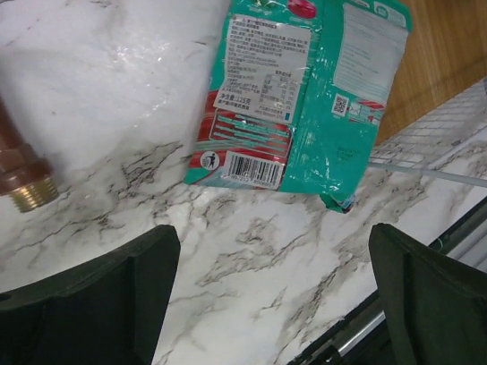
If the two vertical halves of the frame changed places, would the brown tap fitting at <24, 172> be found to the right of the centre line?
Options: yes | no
yes
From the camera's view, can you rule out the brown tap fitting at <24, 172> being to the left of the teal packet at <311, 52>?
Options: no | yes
no
